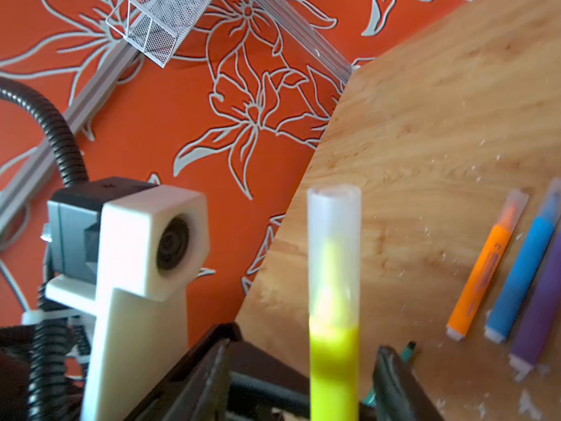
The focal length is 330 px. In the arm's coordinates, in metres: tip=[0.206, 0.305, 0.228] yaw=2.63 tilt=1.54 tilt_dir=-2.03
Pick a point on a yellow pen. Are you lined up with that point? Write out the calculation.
Yellow pen: at (334, 381)
Where the gripper would land if lowered straight down: (326, 378)
Offset right in the picture ≈ 0.002 m
Offset up in the picture ≈ -0.001 m
Picture right, in the arm's axes = (cos(yaw), sin(yaw)) = (cos(2.63), sin(2.63)) = (-0.872, 0.490)
Picture up, in the arm's axes = (-sin(yaw), cos(yaw)) = (-0.490, -0.872)
Move = offset right · picture right + offset up · picture up = 0.002 · (-0.872, 0.490) + (-0.001) · (-0.490, -0.872) = (-0.001, 0.002) m
Target = tip + move = (0.206, 0.305) + (-0.001, 0.002) = (0.205, 0.307) m
Distance to move = √((-0.001)² + 0.002²) = 0.002 m
Lined up (within 0.02 m)? 0.002 < 0.02, so yes
